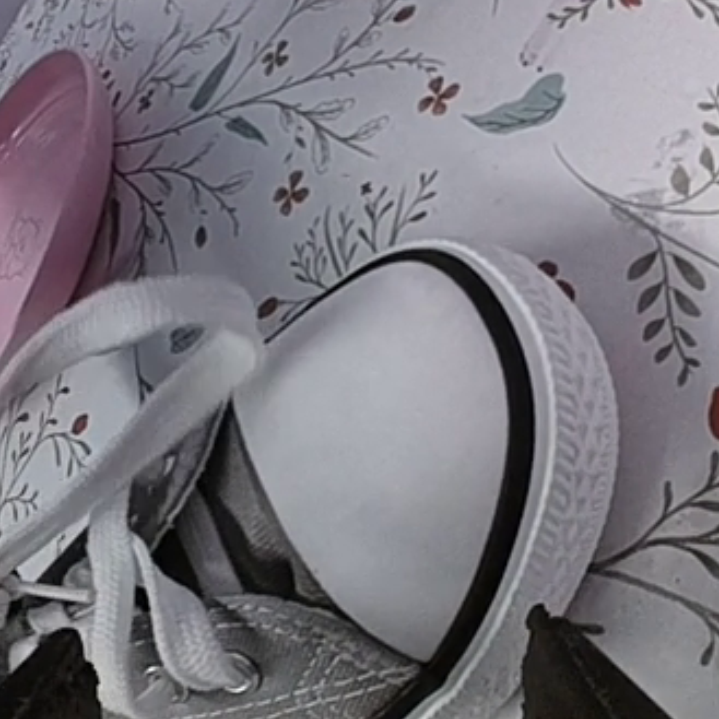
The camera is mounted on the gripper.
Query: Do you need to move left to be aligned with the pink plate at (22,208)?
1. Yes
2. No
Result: 1
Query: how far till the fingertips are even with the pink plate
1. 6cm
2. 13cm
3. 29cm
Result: 3
